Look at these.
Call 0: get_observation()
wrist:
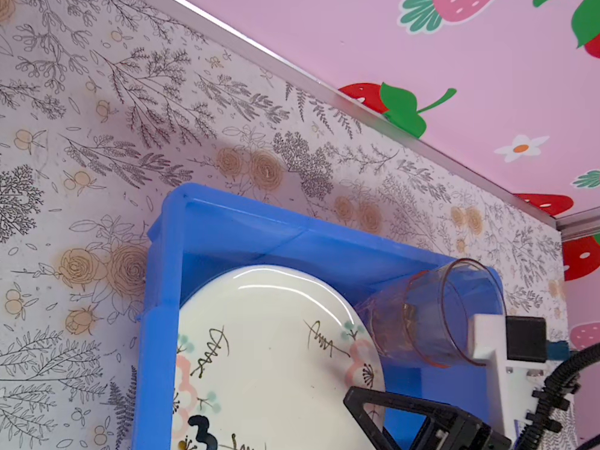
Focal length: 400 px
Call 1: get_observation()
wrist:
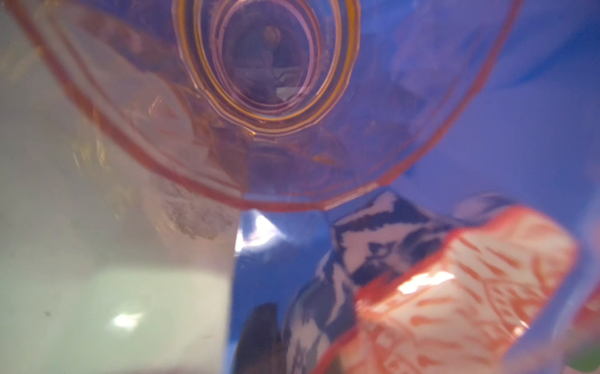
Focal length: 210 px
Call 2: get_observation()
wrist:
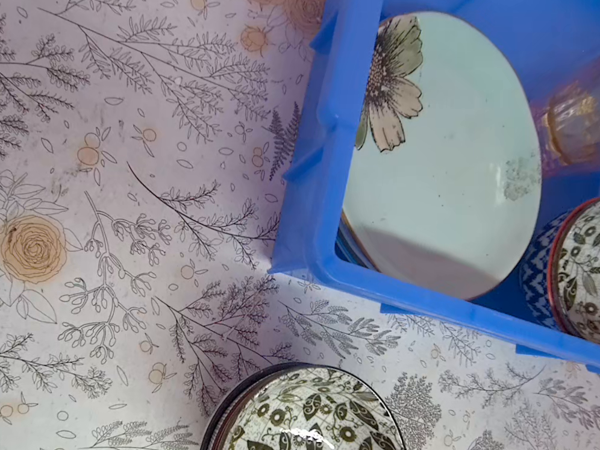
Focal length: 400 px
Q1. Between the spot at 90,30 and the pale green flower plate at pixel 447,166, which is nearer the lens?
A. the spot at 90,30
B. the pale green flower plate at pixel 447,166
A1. A

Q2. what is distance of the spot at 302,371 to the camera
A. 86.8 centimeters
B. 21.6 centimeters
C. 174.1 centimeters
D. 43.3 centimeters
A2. B

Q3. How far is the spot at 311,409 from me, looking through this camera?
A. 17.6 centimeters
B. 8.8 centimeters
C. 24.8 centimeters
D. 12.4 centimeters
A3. C

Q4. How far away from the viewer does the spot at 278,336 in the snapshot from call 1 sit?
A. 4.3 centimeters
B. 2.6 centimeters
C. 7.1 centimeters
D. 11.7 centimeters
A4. C

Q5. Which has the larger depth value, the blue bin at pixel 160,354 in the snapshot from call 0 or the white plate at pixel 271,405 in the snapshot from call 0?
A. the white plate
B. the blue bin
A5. A

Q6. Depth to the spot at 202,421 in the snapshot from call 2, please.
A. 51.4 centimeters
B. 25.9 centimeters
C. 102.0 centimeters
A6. B

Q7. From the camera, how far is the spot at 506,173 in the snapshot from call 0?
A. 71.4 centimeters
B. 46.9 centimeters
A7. A

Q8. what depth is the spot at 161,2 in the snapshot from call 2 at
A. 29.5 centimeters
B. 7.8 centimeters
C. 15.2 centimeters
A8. A

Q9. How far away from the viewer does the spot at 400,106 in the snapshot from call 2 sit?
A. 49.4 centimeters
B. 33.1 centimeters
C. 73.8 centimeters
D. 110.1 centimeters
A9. B

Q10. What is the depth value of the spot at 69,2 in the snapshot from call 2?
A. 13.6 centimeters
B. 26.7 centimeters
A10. B

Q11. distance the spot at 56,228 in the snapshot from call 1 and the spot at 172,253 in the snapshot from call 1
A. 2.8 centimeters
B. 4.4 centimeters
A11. B

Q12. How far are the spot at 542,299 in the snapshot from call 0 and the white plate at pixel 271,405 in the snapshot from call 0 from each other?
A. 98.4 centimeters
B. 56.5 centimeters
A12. B

